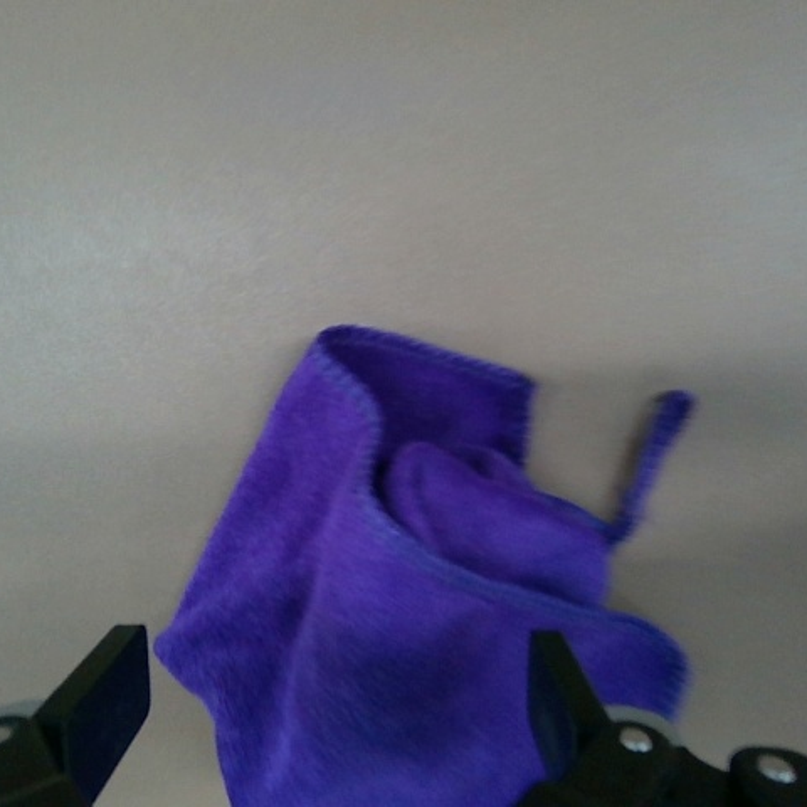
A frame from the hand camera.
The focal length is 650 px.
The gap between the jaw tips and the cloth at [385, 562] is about 2.4 cm.
